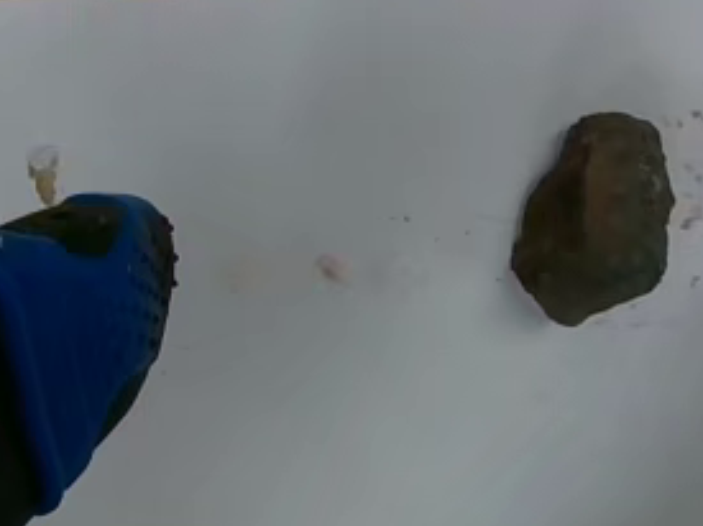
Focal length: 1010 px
the spot at pixel [185, 338] z distance from camera	16 centimeters
camera depth of the spot at pixel [448, 225]	15 centimeters
the spot at pixel [149, 443] observed depth	16 centimeters
